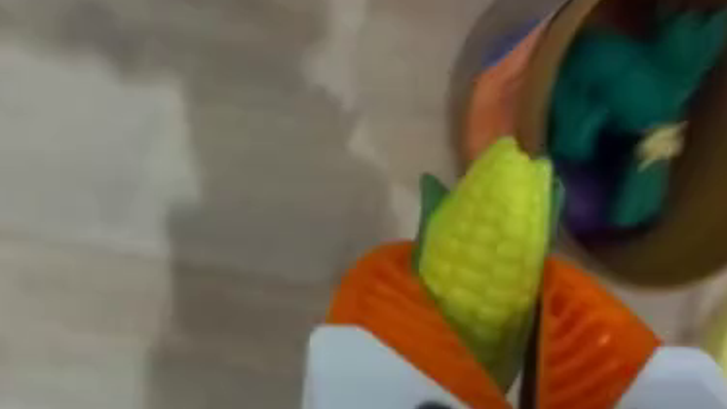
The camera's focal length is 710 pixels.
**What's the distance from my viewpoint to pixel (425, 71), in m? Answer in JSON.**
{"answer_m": 0.398}

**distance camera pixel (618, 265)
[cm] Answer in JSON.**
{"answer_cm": 37.2}

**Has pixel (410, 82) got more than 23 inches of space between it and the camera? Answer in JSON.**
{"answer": false}

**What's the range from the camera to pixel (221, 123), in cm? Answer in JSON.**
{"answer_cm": 36.4}

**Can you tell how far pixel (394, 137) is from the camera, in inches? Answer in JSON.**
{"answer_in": 15.5}

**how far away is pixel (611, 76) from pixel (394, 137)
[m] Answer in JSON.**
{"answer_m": 0.109}

